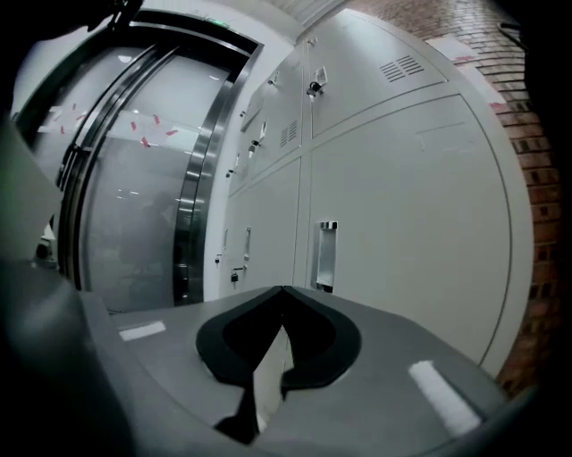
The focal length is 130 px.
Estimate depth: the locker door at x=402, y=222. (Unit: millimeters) 122 mm
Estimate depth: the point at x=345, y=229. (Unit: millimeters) 179 mm
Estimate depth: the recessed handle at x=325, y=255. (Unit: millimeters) 199 mm
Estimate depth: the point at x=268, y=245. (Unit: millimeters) 327 mm
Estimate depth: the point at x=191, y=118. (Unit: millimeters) 744 mm
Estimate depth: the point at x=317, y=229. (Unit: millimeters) 217 mm
